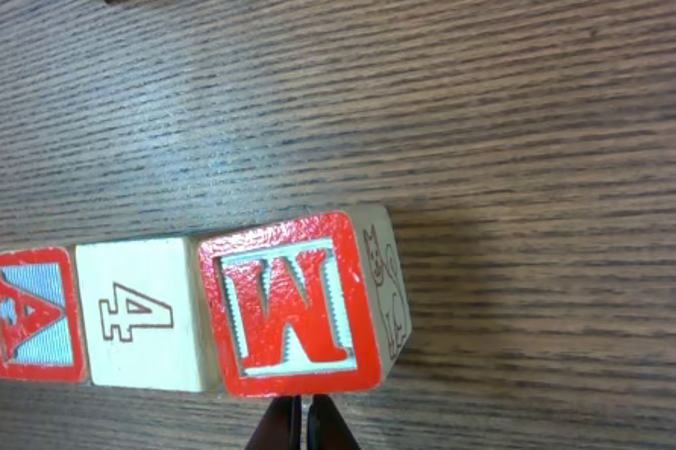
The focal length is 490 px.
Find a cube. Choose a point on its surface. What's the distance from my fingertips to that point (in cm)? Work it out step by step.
Where the fingertips would meet: at (302, 417), depth ≈ 9.5 cm
Cube: at (302, 275), depth ≈ 8.1 cm
Ahead = object depth − fingertip depth = 8.1 − 9.5 = -1.4 cm
Right of the fingertips ≈ 0.0 cm
Down from the fingertips ≈ -2.9 cm
Straight-line distance = √(ahead² + right² + down²) = √((-1.4)² + 0.0² + (-2.9)²) = 3.2 cm
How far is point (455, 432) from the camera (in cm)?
10.6
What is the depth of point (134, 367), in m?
0.10
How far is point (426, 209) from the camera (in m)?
0.10
